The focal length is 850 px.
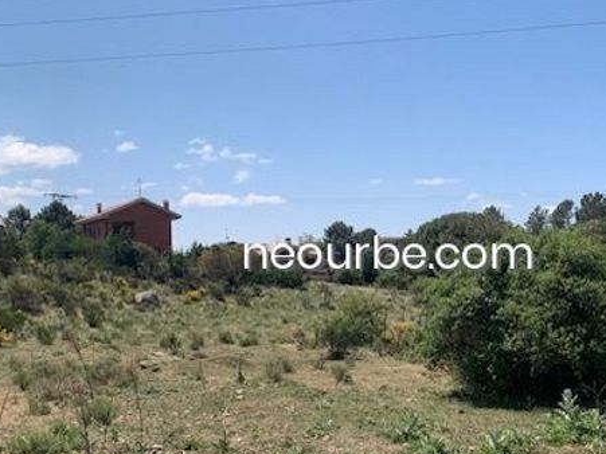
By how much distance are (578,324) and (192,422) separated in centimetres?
644

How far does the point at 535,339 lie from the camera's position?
13.2 meters

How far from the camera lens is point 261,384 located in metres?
14.4

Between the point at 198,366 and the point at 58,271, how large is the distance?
76.3ft

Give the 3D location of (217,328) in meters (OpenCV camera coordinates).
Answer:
(-2.58, 3.09, 25.91)

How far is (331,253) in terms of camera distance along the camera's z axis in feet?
164

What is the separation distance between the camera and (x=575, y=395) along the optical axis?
1338 centimetres

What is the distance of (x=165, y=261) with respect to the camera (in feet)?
150

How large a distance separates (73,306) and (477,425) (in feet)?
69.6

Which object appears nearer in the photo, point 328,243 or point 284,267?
point 284,267

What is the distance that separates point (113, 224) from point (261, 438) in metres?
61.0

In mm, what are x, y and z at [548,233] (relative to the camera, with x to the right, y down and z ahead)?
(4319, 103, 14544)

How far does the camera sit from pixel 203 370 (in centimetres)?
1665

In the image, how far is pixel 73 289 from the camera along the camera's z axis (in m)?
33.4

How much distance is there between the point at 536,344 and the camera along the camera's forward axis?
13201 mm

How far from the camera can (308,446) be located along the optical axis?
28.6 feet

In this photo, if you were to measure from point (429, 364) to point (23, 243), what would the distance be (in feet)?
129

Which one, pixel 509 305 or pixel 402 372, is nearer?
pixel 509 305

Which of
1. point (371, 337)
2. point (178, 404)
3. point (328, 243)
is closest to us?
point (178, 404)

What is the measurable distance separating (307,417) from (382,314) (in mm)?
12480

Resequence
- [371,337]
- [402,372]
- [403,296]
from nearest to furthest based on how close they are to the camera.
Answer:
[402,372] → [371,337] → [403,296]

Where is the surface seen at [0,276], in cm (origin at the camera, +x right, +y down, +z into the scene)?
(-1233, 206, 3603)

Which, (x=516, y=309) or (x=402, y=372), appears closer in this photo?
(x=516, y=309)
